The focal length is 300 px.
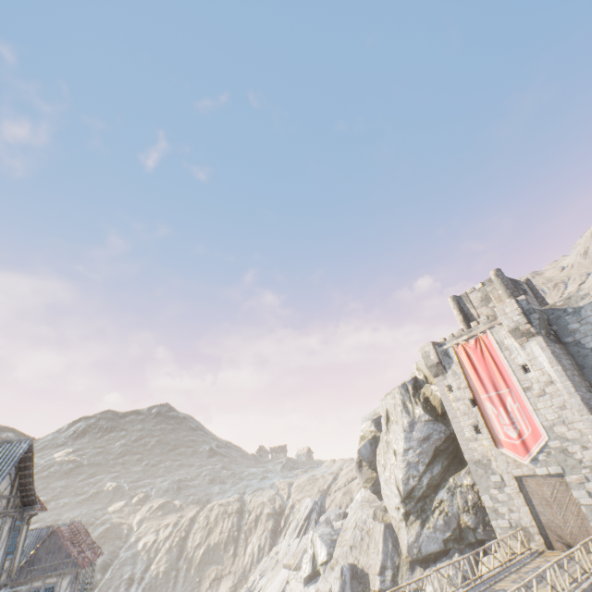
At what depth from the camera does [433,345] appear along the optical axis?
87.0ft

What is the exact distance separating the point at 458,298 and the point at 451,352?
8130 mm

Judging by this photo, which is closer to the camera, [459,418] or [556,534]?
[556,534]

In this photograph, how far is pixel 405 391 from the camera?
101ft

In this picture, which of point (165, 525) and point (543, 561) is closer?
point (543, 561)

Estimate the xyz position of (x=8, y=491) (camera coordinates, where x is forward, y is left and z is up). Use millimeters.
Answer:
(14055, 13637, -9289)

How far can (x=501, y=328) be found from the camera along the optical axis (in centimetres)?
2225

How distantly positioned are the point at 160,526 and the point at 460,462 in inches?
2304

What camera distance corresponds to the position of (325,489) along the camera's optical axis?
60719 mm

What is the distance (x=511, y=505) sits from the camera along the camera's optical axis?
20.2 metres

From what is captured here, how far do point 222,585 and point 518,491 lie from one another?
43.3 meters

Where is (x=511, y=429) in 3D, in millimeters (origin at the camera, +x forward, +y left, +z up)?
(20578, -15016, -9292)

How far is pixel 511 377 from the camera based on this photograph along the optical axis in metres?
21.2

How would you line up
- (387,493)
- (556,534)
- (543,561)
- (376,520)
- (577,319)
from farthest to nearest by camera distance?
(376,520)
(387,493)
(577,319)
(556,534)
(543,561)

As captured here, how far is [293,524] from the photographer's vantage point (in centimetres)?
4344

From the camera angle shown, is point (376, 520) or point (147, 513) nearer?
point (376, 520)

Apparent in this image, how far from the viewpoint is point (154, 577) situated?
43.3 meters

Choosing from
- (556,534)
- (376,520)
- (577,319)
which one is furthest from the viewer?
(376,520)

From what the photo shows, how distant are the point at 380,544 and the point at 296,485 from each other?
143 ft

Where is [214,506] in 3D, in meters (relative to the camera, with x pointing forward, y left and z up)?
(60.59, 16.76, -43.08)

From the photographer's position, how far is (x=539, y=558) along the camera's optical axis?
17.4m

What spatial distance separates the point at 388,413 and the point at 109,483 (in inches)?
3073

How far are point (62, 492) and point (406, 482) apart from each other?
8415cm
